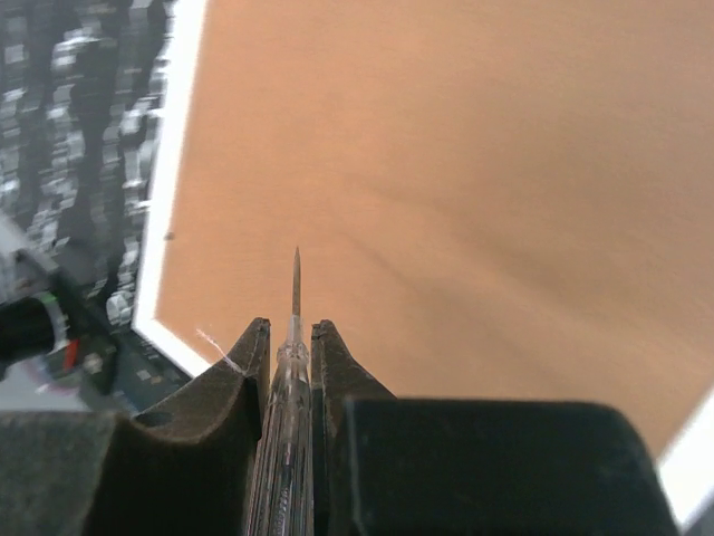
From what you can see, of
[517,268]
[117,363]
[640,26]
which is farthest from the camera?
[117,363]

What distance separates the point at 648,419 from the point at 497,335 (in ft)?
0.22

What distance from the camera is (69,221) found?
44.8 cm

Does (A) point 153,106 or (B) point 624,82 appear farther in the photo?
(A) point 153,106

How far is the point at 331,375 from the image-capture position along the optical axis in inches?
3.74

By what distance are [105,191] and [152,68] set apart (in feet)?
0.40

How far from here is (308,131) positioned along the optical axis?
26.5cm

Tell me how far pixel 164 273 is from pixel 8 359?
0.21 metres

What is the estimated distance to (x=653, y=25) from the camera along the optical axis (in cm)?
18.1

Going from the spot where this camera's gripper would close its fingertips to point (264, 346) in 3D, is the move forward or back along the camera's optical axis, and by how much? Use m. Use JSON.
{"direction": "back", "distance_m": 0.033}

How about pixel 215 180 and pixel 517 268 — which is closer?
pixel 517 268

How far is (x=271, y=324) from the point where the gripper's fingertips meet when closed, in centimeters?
16.0

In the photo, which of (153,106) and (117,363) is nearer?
(153,106)

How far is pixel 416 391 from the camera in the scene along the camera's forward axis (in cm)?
25.9

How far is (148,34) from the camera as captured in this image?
34.2cm

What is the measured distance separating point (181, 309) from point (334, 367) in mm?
277

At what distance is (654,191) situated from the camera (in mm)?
190

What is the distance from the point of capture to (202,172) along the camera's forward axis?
311 mm

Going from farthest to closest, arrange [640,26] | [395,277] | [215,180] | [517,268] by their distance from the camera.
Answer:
[215,180] > [395,277] > [517,268] > [640,26]

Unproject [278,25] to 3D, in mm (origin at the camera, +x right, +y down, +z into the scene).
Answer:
(-43, -133, 262)

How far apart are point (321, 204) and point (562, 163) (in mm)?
122

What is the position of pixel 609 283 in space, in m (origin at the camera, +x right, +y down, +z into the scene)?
(0.101, 0.006, 0.203)

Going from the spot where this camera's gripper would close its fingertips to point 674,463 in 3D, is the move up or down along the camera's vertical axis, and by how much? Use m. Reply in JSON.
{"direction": "down", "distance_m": 0.059}

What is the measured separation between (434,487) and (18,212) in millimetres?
612

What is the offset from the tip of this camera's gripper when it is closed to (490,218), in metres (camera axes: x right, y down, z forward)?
(0.079, -0.041, 0.075)

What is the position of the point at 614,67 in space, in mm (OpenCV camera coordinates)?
(96, -75, 189)

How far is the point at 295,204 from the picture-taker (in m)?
0.28
